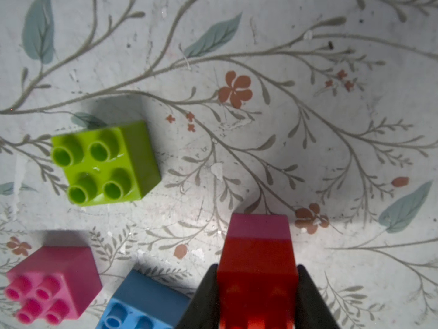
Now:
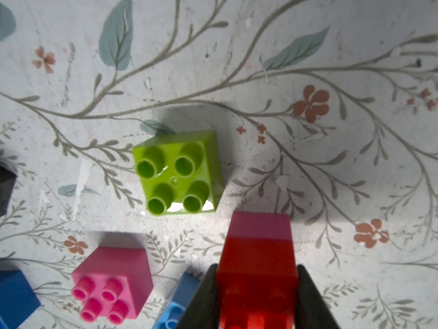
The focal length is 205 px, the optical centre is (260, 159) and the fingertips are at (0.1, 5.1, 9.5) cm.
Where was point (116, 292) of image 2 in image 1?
[52, 290]
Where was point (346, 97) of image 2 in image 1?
[267, 82]
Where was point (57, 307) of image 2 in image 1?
[6, 315]
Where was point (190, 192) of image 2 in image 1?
[110, 179]
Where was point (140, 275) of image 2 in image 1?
[85, 274]
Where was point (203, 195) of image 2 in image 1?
[124, 182]
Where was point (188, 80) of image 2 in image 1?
[113, 71]
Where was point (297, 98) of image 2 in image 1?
[220, 85]
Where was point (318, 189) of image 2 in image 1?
[252, 175]
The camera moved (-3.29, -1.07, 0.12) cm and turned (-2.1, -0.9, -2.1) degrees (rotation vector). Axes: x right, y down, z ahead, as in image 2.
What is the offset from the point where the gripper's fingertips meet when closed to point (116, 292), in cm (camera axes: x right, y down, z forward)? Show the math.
Same point in image 1: (52, 290)
Lens distortion: small
Without the rotation = (52, 290) rotated by (2.1, 0.9, 2.1) degrees = (58, 270)
Disparity in x = 58 - 116 = -58 px
Pixels from centre = 58 - 260 = -202 px
Depth = (focal length * move right - pixels from centre * move ahead) / disparity = (205 * (-3.29) - (-202) * 0.12) / (-58) = (-674.45 - (-24.24)) / (-58) = -650.21 / (-58) = 11.2 cm
Right of the camera: about -7.8 cm
Down from the camera: about 6.8 cm
From the fingertips = (right, down, depth) - fingertips = (-7.8, 6.8, 11.2) - (0.1, 5.1, 9.5) = (-7.9, 1.7, 1.7) cm
Would the fingertips close on that exact spot? no
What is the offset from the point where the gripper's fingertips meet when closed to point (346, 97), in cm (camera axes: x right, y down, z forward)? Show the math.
Same point in image 1: (267, 82)
Lens distortion: small
Without the rotation = (267, 82) rotated by (2.1, 0.9, 2.1) degrees = (273, 74)
Disparity in x = 273 - 346 = -73 px
Pixels from centre = 273 - 260 = 13 px
Depth = (focal length * move right - pixels from centre * move ahead) / disparity = (205 * (-3.29) - 13 * 0.12) / (-73) = (-674.45 - 1.56) / (-73) = -676.01 / (-73) = 9.3 cm
Right of the camera: about 3.9 cm
Down from the camera: about -2.6 cm
From the fingertips = (right, down, depth) - fingertips = (3.9, -2.6, 9.3) - (0.1, 5.1, 9.5) = (3.8, -7.7, -0.2) cm
Would the fingertips close on that exact spot? no
